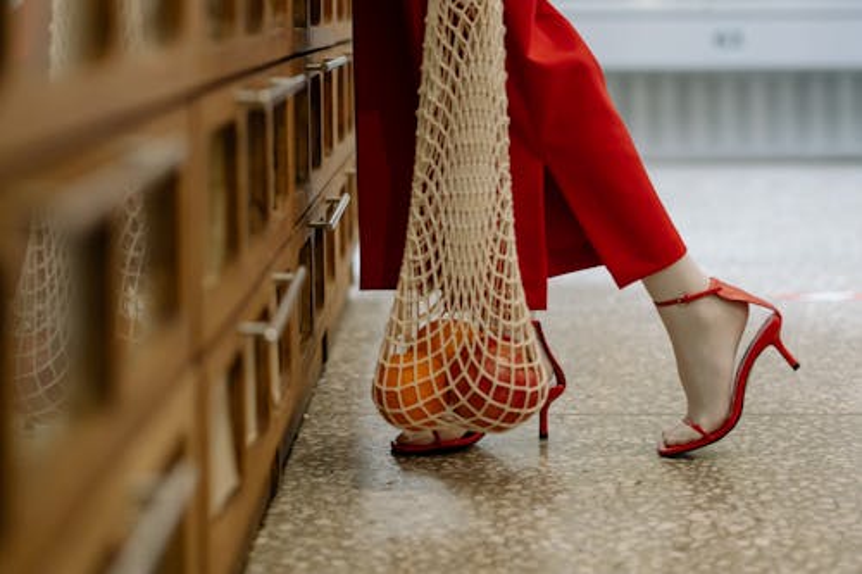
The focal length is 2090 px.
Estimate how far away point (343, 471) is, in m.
2.040
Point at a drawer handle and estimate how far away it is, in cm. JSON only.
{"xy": [116, 181], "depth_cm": 130.1}
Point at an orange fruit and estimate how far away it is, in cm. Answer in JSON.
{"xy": [497, 386], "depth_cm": 192.5}
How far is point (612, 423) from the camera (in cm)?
221.7
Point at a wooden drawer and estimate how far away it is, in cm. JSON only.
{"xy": [247, 187], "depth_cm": 171.0}
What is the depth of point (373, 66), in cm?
207.2
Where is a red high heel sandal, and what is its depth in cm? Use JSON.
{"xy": [743, 366], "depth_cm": 207.4}
